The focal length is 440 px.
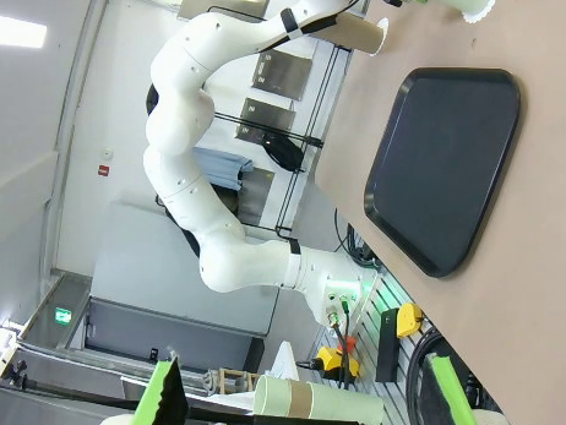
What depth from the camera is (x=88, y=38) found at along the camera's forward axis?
3.814 m

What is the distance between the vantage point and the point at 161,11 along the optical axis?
154.15 inches

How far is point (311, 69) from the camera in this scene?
414.0 cm

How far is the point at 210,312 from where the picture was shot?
4.698 metres

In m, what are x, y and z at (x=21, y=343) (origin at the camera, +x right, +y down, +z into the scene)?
(-2.382, 1.139, 3.413)

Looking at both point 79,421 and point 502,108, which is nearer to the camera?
point 502,108

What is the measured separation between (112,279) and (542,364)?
4.726 metres

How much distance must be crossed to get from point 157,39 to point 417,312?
157.27 inches

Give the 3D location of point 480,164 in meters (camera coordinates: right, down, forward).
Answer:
(0.230, -0.059, 0.483)

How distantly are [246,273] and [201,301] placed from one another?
3.855 meters

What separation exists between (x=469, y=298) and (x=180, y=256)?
4251mm

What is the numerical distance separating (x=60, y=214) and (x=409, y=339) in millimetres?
4476

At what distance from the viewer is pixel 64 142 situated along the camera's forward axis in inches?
160.90

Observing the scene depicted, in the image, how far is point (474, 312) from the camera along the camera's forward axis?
17.05 inches

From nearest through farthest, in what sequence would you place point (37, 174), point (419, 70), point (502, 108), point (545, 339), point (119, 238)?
point (545, 339) → point (502, 108) → point (419, 70) → point (37, 174) → point (119, 238)

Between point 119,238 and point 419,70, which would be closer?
point 419,70

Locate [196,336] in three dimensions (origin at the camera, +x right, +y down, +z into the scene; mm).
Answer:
(-977, 1378, 4788)

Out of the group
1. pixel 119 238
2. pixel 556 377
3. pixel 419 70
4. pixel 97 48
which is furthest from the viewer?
pixel 119 238

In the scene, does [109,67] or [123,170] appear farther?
[123,170]

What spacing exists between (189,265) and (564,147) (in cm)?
439.2

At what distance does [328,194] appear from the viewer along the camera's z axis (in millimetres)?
1023

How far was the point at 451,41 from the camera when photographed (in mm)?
618

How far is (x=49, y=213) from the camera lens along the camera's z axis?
164.42 inches
